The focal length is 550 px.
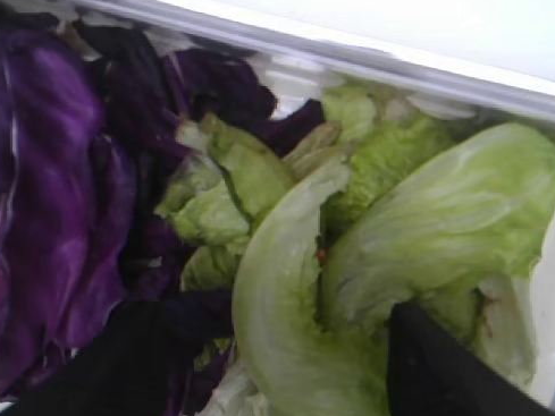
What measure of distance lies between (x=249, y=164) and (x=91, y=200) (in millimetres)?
45

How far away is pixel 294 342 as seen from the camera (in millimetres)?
143

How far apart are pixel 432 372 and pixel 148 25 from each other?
0.372 ft

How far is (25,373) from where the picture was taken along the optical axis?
6.30 inches

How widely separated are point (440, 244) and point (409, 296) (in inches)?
0.76

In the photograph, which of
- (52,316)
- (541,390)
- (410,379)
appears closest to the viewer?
(410,379)

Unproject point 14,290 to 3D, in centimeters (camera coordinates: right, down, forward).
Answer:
(-6.9, 2.2, 14.7)

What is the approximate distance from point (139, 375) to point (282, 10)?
0.12 meters

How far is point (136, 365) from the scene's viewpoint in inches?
3.76

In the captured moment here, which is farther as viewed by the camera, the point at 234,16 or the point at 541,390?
the point at 541,390

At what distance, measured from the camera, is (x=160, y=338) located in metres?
0.11

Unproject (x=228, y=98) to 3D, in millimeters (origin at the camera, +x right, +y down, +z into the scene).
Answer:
(-14, -31, 153)

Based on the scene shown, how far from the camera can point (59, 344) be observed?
0.16 m

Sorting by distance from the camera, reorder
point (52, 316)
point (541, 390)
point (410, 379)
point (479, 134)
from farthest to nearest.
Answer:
point (541, 390), point (52, 316), point (479, 134), point (410, 379)

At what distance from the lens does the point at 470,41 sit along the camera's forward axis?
16.0 centimetres

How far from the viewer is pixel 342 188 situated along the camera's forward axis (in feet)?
0.48

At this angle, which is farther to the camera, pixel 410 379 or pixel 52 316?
pixel 52 316

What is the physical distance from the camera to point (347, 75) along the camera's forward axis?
147 mm

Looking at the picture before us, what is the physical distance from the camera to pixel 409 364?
0.10 metres

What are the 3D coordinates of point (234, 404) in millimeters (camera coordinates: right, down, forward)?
(-13, 60, 173)

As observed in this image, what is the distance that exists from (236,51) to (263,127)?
0.075 feet

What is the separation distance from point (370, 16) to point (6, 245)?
11.7cm
